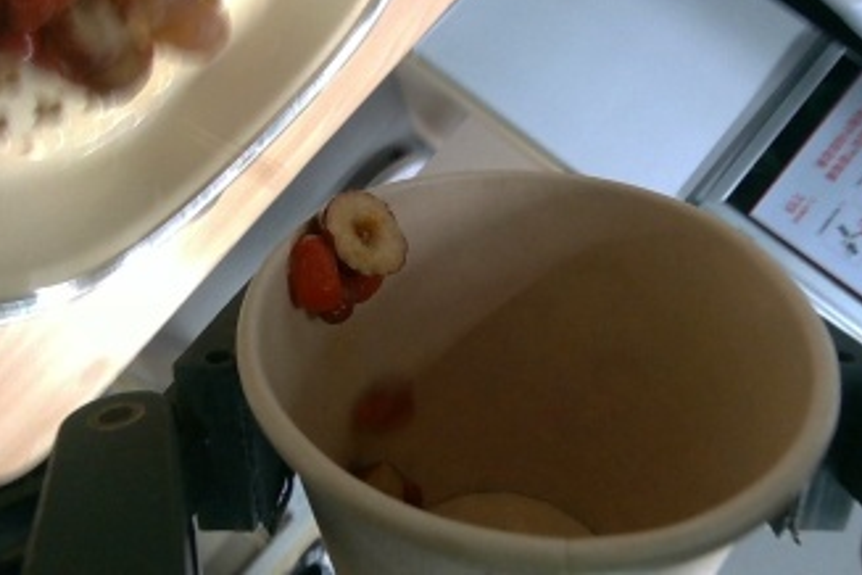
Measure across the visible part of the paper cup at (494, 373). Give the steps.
Actual size ≈ 7.0 cm
Endpoints: (241, 373), (834, 373)
Size in the image = 834 - 241 = 593 px
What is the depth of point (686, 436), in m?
0.094
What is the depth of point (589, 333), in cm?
12.1
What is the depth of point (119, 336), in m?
0.401
